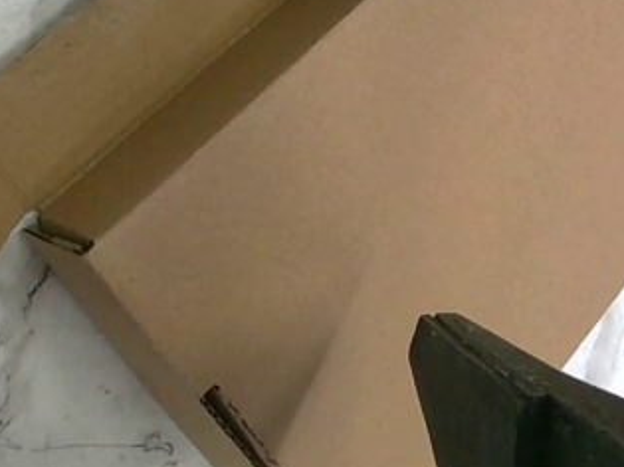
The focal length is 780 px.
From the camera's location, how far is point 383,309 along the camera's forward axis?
18.2 cm

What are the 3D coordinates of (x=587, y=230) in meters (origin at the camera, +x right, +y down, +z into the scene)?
(0.077, -0.001, 0.229)

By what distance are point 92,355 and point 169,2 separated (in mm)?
79

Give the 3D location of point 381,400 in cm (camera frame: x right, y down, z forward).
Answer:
(1.6, 4.0, 18.8)

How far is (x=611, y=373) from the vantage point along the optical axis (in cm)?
32.3

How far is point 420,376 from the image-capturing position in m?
0.151

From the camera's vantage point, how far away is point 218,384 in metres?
0.156

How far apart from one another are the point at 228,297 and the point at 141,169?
0.100 ft

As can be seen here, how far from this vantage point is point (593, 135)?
8.72 inches

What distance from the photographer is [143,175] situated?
0.145m

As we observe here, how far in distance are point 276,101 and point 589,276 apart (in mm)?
125

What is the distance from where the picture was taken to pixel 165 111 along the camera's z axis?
0.160m

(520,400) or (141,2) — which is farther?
(141,2)

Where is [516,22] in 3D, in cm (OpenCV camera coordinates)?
(4.8, -5.0, 19.2)

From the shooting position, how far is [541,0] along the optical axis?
0.643 feet

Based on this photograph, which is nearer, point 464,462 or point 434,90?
point 464,462

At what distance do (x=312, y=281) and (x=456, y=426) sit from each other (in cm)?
4.8

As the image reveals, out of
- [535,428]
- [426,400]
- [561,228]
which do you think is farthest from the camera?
[561,228]

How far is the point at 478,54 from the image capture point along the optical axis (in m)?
0.185

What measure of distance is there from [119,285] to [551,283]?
0.131 meters

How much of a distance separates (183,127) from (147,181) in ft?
0.050

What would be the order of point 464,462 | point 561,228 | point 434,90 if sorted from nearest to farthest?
point 464,462, point 434,90, point 561,228

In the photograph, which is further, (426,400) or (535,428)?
(426,400)
